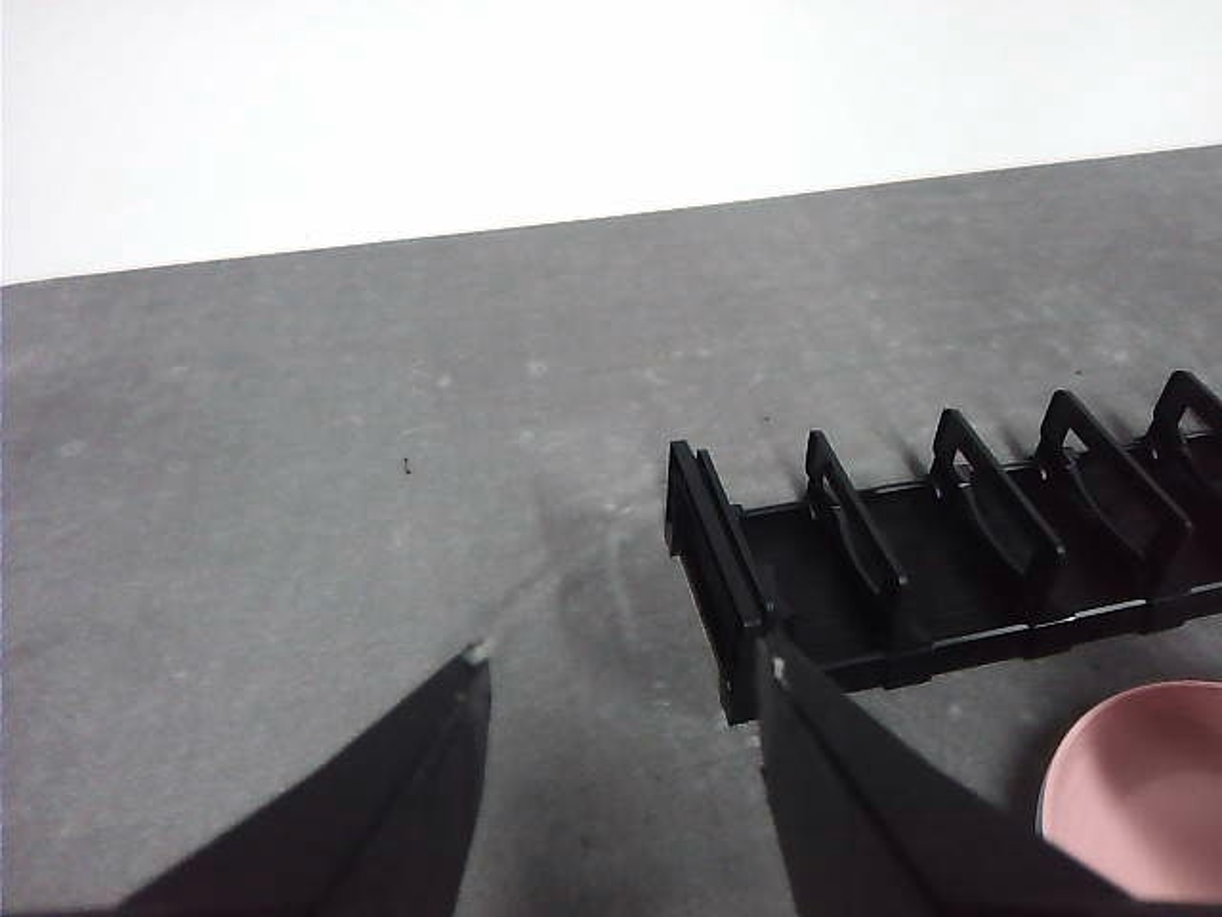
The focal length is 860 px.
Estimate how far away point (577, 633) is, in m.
0.456
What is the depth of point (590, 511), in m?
0.519
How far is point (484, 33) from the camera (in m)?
0.659
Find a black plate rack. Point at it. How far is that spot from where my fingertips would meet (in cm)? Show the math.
Where the fingertips would meet: pixel (632, 668), depth ≈ 12.3 cm
Black plate rack: pixel (978, 562), depth ≈ 46.8 cm
Forward = object depth - fingertip depth = 46.8 - 12.3 = 34.5 cm
Right of the fingertips ≈ 18.9 cm
Down from the fingertips ≈ 2.6 cm
Total distance = sqrt(forward^2 + right^2 + down^2) = sqrt(34.5^2 + 18.9^2 + 2.6^2) = 39.4 cm
